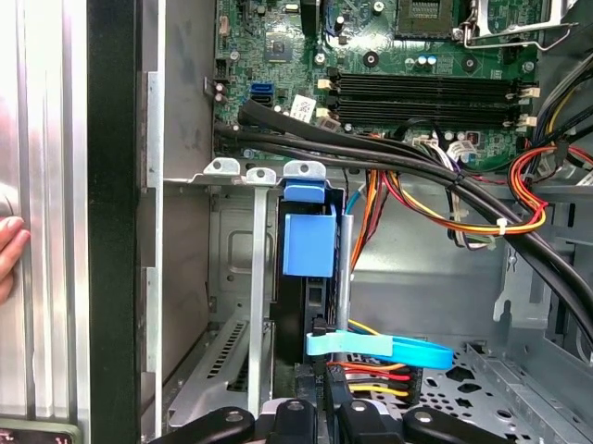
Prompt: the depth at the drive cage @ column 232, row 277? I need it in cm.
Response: approximately 31.2 cm

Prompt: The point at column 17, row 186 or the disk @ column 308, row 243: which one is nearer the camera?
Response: the disk @ column 308, row 243

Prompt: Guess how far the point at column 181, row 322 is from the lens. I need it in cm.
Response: approximately 23.5 cm

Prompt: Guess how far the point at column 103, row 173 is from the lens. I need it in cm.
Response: approximately 13.7 cm

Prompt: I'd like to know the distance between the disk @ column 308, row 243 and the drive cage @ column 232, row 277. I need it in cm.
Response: approximately 17.3 cm

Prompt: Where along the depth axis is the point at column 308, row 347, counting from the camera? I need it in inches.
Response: approximately 5.8 in

